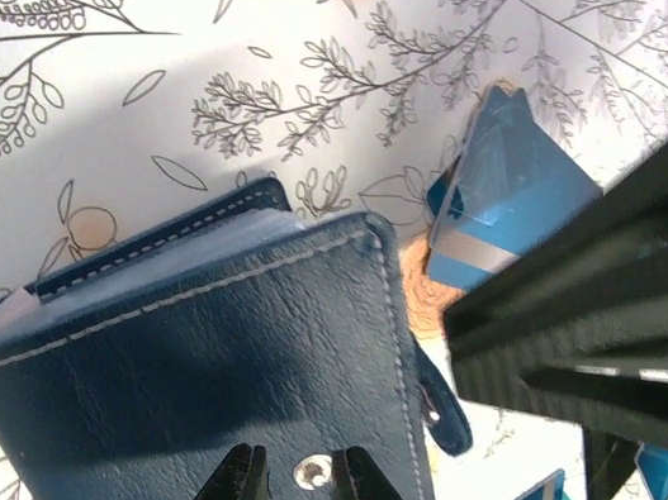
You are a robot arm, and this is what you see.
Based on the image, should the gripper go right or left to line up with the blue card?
Right.
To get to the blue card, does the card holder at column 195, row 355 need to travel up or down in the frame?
Up.
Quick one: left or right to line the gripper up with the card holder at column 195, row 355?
Left.
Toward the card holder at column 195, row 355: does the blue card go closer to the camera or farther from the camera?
Closer.
